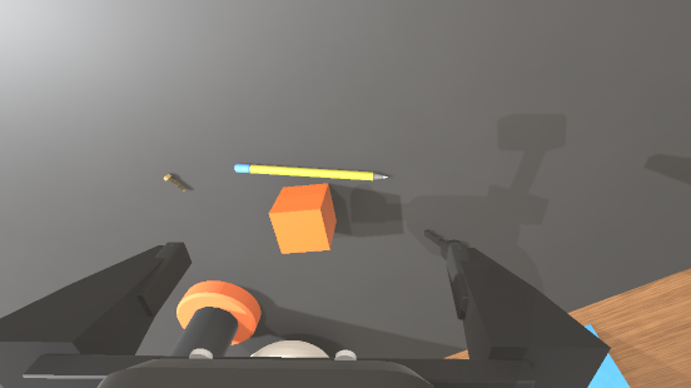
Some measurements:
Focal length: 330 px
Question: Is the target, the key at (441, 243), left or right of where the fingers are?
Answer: right

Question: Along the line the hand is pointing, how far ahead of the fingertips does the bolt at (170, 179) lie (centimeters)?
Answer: roughly 16.8 centimeters

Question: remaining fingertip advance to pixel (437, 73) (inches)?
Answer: roughly 6.8 inches

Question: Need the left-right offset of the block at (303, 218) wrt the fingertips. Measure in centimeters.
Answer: 4.2 centimeters left

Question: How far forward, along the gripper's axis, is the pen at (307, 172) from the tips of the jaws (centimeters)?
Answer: roughly 16.4 centimeters

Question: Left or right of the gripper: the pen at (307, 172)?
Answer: left

